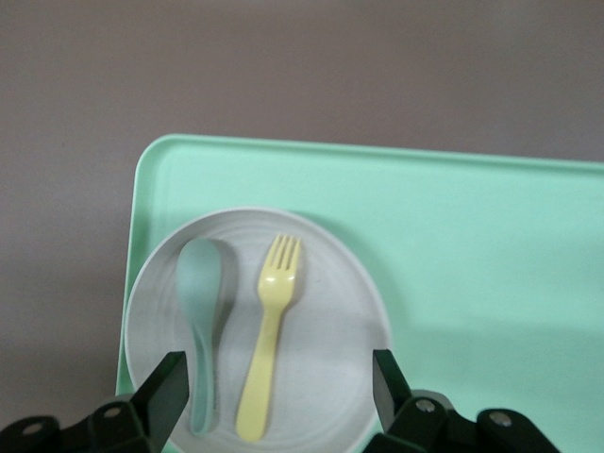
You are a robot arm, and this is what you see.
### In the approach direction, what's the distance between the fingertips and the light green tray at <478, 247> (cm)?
8.9 centimetres

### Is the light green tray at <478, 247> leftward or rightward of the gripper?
right

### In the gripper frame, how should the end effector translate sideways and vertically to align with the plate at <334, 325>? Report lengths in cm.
3.4 centimetres right, 2.2 centimetres down

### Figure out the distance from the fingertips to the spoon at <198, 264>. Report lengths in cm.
11.9 centimetres

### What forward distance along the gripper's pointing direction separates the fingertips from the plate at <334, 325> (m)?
0.099 metres

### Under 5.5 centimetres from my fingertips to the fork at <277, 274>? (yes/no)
no

